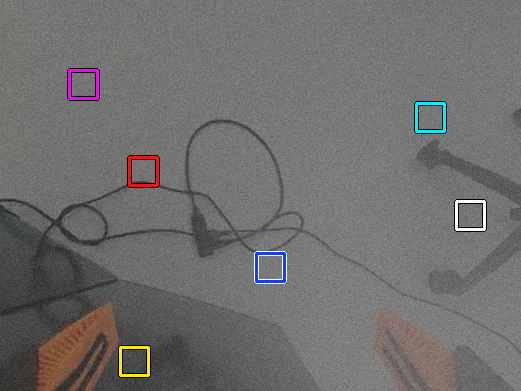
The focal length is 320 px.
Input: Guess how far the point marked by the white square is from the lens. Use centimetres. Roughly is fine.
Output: 101 cm.
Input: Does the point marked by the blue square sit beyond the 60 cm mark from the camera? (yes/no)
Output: Yes.
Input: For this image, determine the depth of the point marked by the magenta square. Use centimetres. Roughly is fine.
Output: 96 cm.
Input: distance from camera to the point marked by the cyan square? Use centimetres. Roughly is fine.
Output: 105 cm.
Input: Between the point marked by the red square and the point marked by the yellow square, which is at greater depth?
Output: The point marked by the red square.
